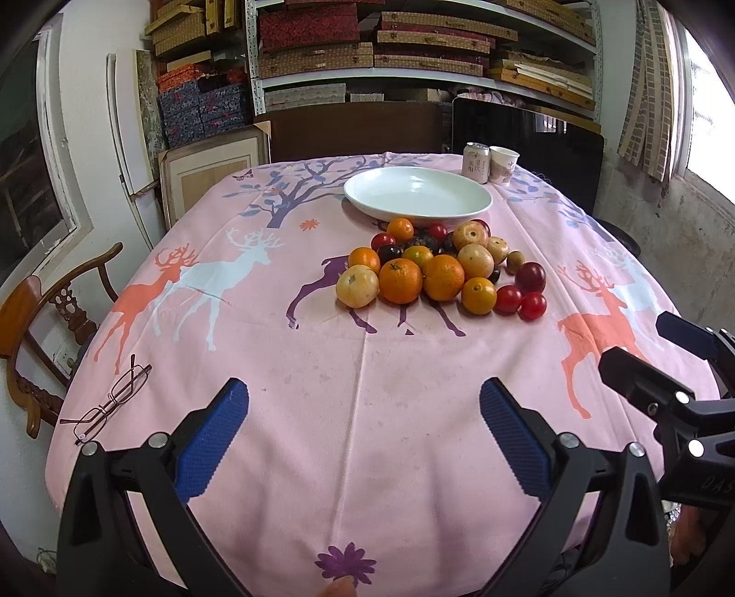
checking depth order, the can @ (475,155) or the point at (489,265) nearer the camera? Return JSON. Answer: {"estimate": "point at (489,265)"}
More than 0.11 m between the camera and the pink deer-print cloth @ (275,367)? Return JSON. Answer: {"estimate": true}
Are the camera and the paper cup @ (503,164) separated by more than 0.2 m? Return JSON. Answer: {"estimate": true}
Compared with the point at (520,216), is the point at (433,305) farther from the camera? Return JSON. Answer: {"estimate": false}
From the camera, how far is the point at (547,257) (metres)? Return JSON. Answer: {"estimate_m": 0.349}
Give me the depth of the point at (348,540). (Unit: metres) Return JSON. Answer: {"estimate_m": 0.127}
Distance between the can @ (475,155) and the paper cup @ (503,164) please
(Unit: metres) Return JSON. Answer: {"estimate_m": 0.070}
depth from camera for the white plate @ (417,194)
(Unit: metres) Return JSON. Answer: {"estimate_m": 0.496}
